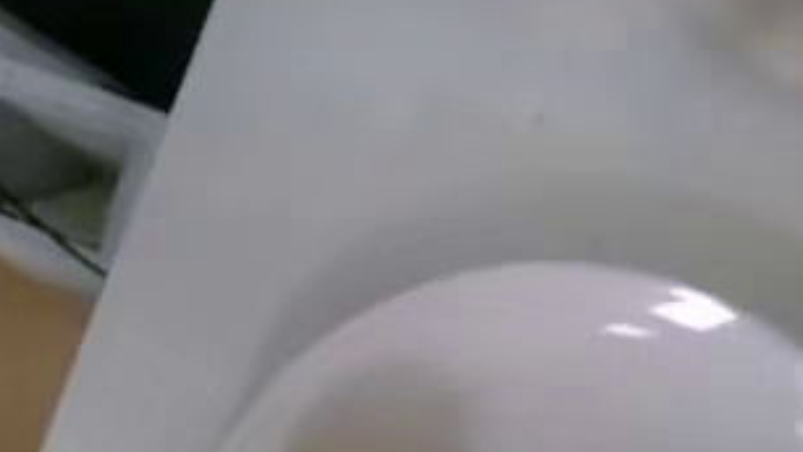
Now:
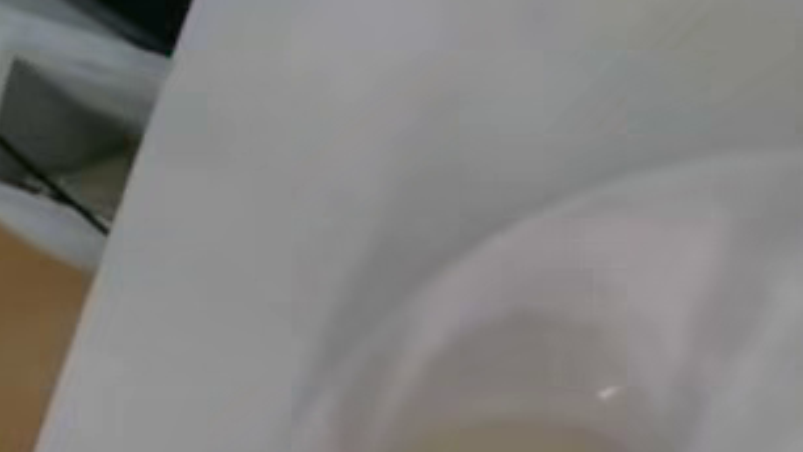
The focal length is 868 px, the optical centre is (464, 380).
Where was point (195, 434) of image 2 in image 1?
[152, 441]
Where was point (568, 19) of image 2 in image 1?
[422, 157]
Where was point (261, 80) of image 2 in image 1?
[205, 190]
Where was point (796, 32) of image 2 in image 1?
[576, 174]
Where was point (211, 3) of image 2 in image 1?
[171, 134]
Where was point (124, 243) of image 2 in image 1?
[104, 303]
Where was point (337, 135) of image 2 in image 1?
[258, 232]
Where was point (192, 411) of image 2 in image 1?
[151, 425]
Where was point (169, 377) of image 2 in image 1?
[134, 400]
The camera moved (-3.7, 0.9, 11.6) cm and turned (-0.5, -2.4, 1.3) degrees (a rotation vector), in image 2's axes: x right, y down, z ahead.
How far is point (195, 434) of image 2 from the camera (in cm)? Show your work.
In image 1: (152, 441)
Lens distortion: small
Without the rotation = (152, 441) rotated by (0.5, 2.4, -1.3) degrees = (194, 439)
Shift in y = 439 − 434 = 5 px, too small to triangulate
Depth ≈ 26.7 cm
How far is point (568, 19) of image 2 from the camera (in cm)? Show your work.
In image 1: (422, 157)
Lens distortion: small
Without the rotation = (422, 157) rotated by (0.5, 2.4, -1.3) degrees = (453, 150)
Shift in y = 150 − 19 = 131 px
Pixels from centre = 150 − 380 = -230 px
Depth = (focal length × move down − pixels from centre × move ahead) / shift = (868 × 0.9 − (-230) × 11.6) / 131 = (781.2 − (-2668)) / 131 = 3449.2 / 131 = 26.3 cm
